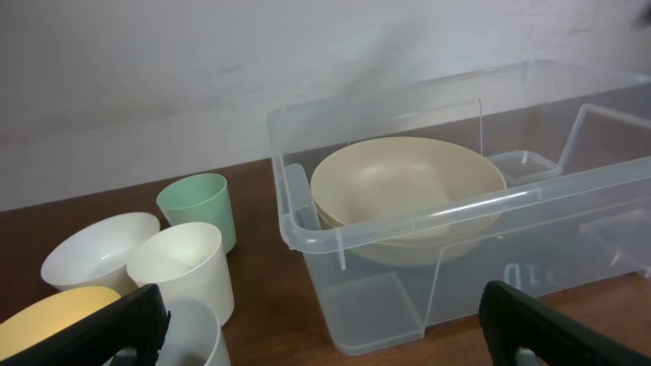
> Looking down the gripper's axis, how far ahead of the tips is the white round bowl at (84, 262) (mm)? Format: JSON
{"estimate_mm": 240}
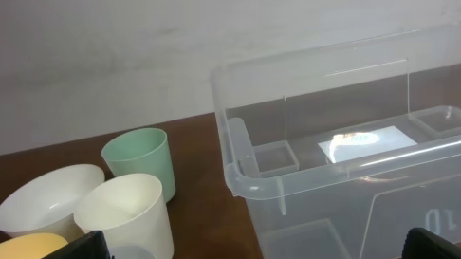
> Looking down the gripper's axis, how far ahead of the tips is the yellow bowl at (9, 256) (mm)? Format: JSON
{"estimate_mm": 145}
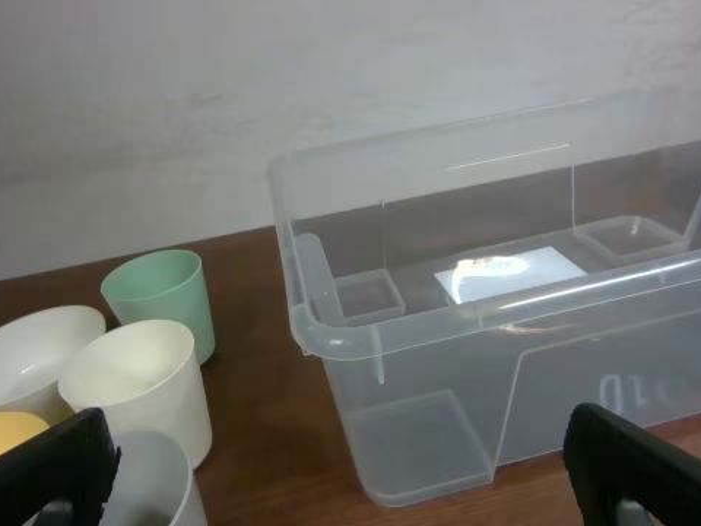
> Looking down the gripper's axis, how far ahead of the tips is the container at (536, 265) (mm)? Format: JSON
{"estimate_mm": 331}
